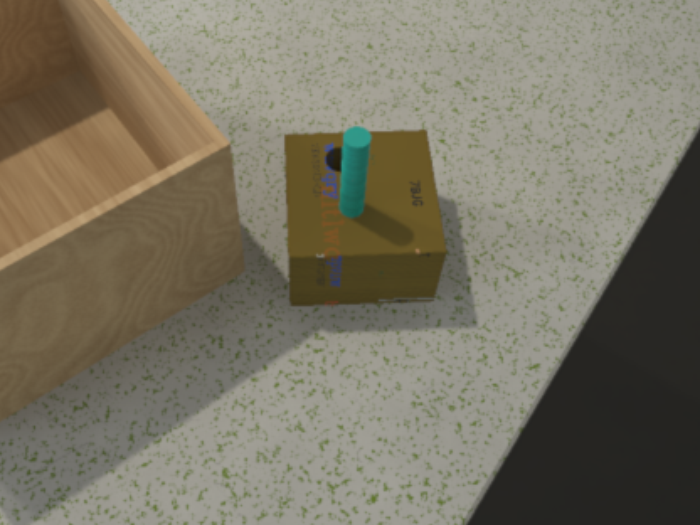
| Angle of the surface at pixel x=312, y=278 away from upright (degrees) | 0 degrees |
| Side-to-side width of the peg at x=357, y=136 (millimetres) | 12 millimetres |
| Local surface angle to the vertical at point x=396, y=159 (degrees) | 90 degrees |
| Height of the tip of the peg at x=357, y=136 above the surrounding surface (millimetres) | 56 millimetres |
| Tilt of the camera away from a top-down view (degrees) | 31 degrees |
